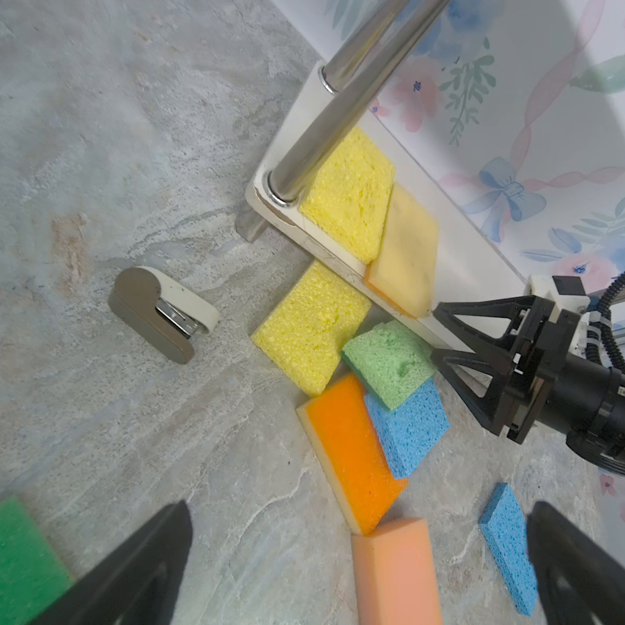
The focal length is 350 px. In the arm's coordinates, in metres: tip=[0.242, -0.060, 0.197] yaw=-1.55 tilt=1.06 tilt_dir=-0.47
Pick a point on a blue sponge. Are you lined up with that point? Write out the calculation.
Blue sponge: pixel (502, 522)
Where the gripper would land if it went straight down: (165, 502)
Error right in the picture: about 0.386 m
Error up in the picture: about -0.033 m
Picture right, in the arm's axes = (cos(yaw), sin(yaw)) = (cos(-1.55), sin(-1.55)) = (0.021, -1.000)
Picture up, in the arm's axes = (-sin(yaw), cos(yaw)) = (1.000, 0.021)
Move = error right * picture right + error up * picture up = 0.386 * (0.021, -1.000) + (-0.033) * (1.000, 0.021) = (-0.025, -0.387) m
Target = tip + move = (0.242, -0.060) + (-0.025, -0.387) = (0.217, -0.447) m
Distance to move = sqrt((-0.025)^2 + (-0.387)^2) = 0.388 m
Lined up (within 0.02 m)? 0.388 >= 0.02, so no
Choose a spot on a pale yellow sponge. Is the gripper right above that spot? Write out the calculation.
Pale yellow sponge: pixel (311, 324)
Where the gripper would land if it went straight down: (165, 502)
Error right in the picture: about 0.092 m
Error up in the picture: about 0.135 m
Picture right, in the arm's axes = (cos(yaw), sin(yaw)) = (cos(-1.55), sin(-1.55)) = (0.021, -1.000)
Picture up, in the arm's axes = (-sin(yaw), cos(yaw)) = (1.000, 0.021)
Move = error right * picture right + error up * picture up = 0.092 * (0.021, -1.000) + 0.135 * (1.000, 0.021) = (0.137, -0.089) m
Target = tip + move = (0.242, -0.060) + (0.137, -0.089) = (0.379, -0.149) m
Distance to move = sqrt(0.137^2 + (-0.089)^2) = 0.163 m
Lined up (within 0.02 m)? 0.163 >= 0.02, so no
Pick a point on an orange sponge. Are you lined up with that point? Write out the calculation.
Orange sponge: pixel (336, 420)
Where the gripper would land if it went straight down: (165, 502)
Error right in the picture: about 0.120 m
Error up in the picture: about 0.058 m
Picture right, in the arm's axes = (cos(yaw), sin(yaw)) = (cos(-1.55), sin(-1.55)) = (0.021, -1.000)
Picture up, in the arm's axes = (-sin(yaw), cos(yaw)) = (1.000, 0.021)
Move = error right * picture right + error up * picture up = 0.120 * (0.021, -1.000) + 0.058 * (1.000, 0.021) = (0.061, -0.119) m
Target = tip + move = (0.242, -0.060) + (0.061, -0.119) = (0.303, -0.179) m
Distance to move = sqrt(0.061^2 + (-0.119)^2) = 0.134 m
Lined up (within 0.02 m)? 0.134 >= 0.02, so no
